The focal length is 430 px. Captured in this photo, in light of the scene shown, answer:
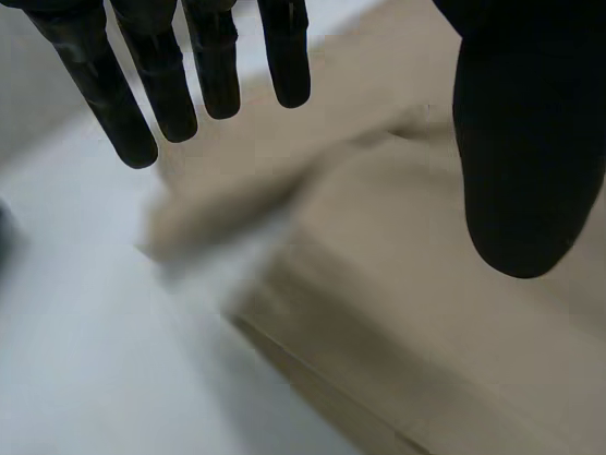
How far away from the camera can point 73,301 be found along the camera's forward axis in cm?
33.5

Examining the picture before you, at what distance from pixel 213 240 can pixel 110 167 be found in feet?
0.772

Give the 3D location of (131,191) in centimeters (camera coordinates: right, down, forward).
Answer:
(-17.6, -3.7, 43.2)

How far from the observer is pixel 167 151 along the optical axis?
0.463 metres

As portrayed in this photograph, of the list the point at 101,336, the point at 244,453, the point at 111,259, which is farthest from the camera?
the point at 111,259

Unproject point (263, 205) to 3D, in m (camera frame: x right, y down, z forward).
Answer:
(-0.032, -0.017, 0.341)

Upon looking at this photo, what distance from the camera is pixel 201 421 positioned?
0.225 meters

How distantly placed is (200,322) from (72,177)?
0.341 meters

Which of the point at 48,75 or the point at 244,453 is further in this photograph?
the point at 48,75

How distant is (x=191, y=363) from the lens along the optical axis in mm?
254

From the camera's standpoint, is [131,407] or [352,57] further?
[352,57]

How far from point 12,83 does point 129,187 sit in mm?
371

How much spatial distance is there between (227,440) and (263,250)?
0.131 meters

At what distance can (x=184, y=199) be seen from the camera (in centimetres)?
38.1

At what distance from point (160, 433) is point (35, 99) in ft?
2.089

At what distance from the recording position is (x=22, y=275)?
1.281 feet

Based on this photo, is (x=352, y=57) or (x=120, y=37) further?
(x=120, y=37)

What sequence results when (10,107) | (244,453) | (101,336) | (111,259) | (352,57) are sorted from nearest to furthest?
(244,453) → (101,336) → (111,259) → (352,57) → (10,107)

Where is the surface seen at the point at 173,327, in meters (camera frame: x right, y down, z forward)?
(-0.085, 0.066, 0.280)

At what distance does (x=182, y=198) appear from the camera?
0.383 metres

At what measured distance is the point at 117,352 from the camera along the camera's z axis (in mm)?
280

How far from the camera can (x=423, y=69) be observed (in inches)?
15.44

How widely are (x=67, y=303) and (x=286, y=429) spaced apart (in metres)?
0.225
